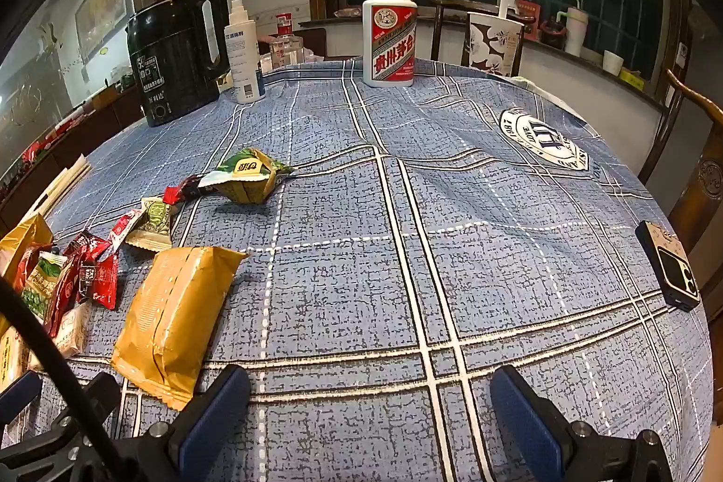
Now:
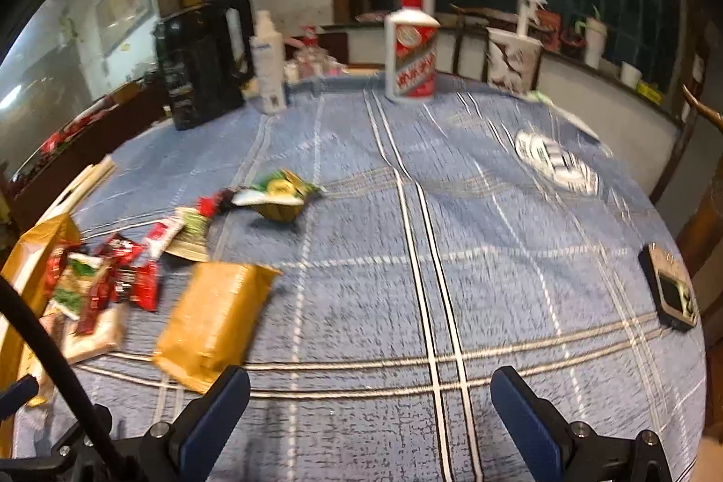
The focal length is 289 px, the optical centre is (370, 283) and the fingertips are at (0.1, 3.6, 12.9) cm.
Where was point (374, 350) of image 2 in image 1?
[354, 340]
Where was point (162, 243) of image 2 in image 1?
[124, 235]
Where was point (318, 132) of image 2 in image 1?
[292, 115]
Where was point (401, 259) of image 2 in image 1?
[382, 236]
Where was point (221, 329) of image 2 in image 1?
[175, 322]
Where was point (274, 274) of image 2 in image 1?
[239, 259]
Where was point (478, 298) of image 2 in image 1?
[473, 276]
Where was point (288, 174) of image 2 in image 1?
[257, 153]
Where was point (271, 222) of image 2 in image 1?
[238, 206]
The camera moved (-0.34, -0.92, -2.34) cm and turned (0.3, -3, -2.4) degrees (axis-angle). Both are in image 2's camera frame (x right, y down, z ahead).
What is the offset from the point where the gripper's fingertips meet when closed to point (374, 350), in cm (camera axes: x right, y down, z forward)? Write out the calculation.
In image 1: (354, 340)
Lens distortion: small
Without the rotation = (354, 340) rotated by (-0.3, 3, 2.4) degrees = (367, 341)
Parallax in y = 341 - 350 = -9 px, too small to triangulate
Estimated depth: about 14.8 cm
Right of the camera = (x - centre x) * depth / focal length = (374 - 370) * 14.8 / 289 = 0.2 cm
Down from the camera = (y - centre y) * depth / focal length = (350 - 283) * 14.8 / 289 = 3.4 cm
From the fingertips = (right, down, depth) - fingertips = (0.2, 3.4, 14.8) - (0.1, 3.6, 12.9) = (0.1, -0.2, 1.9) cm
Would closing now pinch that exact spot? no
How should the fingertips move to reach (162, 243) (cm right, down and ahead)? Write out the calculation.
In image 1: (124, 235)
Lens distortion: too large to triangulate
Estimated depth: about 17.1 cm
Right of the camera: about -15.4 cm
Down from the camera: about -3.0 cm
From the fingertips = (right, down, depth) - fingertips = (-15.4, -3.0, 17.1) - (0.1, 3.6, 12.9) = (-15.5, -6.6, 4.2) cm
Would closing now pinch that exact spot? no
